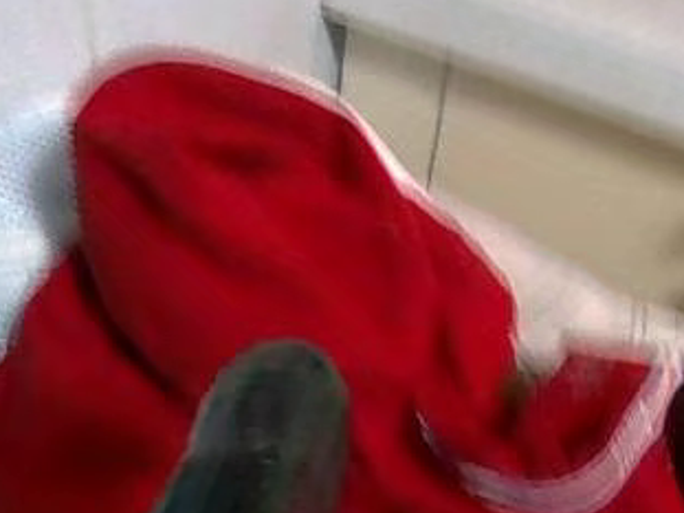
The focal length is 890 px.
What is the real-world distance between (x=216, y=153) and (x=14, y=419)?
0.073m

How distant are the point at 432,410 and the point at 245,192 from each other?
61 millimetres

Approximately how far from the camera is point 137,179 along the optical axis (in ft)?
0.621

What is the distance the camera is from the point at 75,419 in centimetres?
19.4

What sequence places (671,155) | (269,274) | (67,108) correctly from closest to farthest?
(269,274) → (67,108) → (671,155)

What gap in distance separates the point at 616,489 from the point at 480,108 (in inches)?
11.26

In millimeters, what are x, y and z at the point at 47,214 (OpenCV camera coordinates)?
(-75, -10, 238)

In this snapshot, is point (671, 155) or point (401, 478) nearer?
point (401, 478)

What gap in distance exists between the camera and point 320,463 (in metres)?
0.081

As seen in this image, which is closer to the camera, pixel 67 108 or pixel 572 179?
pixel 67 108

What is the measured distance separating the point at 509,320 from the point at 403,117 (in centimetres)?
27.1

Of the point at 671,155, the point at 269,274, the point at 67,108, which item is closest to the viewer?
the point at 269,274

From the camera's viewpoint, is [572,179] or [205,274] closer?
[205,274]

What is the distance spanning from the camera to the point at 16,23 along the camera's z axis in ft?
0.923

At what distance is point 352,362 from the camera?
0.184m

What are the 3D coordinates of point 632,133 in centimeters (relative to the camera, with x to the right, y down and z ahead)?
(13.4, -5.7, 40.4)

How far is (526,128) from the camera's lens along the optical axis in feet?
1.428

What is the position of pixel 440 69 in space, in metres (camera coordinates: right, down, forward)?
(0.049, -0.093, 0.447)

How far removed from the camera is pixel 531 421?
200 mm

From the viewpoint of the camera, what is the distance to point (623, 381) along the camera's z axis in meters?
0.208

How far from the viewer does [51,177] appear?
24.3 cm

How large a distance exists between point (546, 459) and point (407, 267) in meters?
0.053

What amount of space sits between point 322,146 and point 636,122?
0.234m
